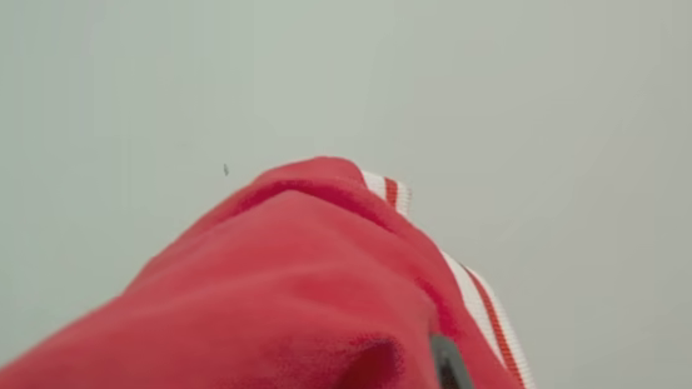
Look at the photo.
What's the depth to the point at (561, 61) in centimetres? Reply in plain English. The z-distance from the camera to the point at (561, 61) is 53.4 cm.
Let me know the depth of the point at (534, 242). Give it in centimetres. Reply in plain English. In this image, the depth of the point at (534, 242) is roughly 55.1 cm.
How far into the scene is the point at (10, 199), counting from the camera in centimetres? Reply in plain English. Seen from the camera, the point at (10, 199) lies at a depth of 51.7 cm.
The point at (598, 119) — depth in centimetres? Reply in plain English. Relative to the camera, the point at (598, 119) sits at a depth of 54.1 cm.
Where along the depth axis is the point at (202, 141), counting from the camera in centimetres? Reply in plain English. In this image, the depth of the point at (202, 141) is roughly 52.3 cm.
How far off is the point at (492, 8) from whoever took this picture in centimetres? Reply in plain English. The point at (492, 8) has a depth from the camera of 52.6 cm.
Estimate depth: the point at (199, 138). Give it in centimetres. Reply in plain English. From the viewpoint of this photo, the point at (199, 138) is 52.3 cm away.
